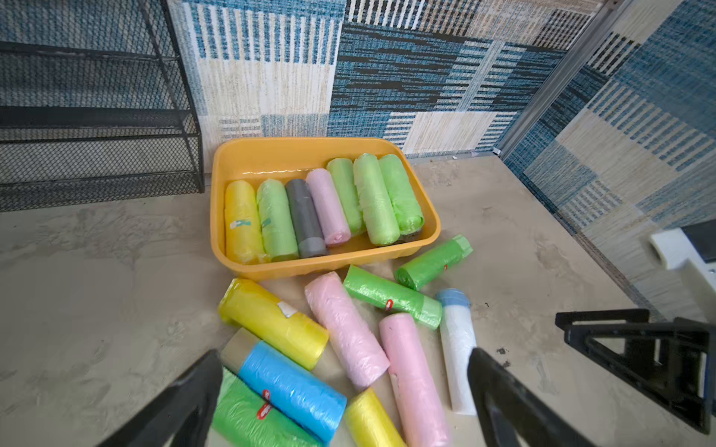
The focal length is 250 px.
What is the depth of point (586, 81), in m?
0.55
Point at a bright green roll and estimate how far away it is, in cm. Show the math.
Position in the image: (274, 211)
Edge pixels: (261, 222), (291, 217)
Size in the image = √((291 − 261)² + (222 − 217)²) = 30 px
Actual size ≈ 4.4 cm
Depth = focal length × actual size ÷ size in the image = 250 × 4.4 ÷ 30 = 36.7 cm
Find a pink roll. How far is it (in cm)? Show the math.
Position in the image: (421, 410)
Edge pixels: (393, 386), (431, 377)
Size in the image = √((431 − 393)² + (386 − 377)²) = 39 px
Actual size ≈ 4.7 cm
Depth = focal length × actual size ÷ size in the image = 250 × 4.7 ÷ 39 = 30.1 cm
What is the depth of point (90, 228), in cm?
36.8
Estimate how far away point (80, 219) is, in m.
0.37
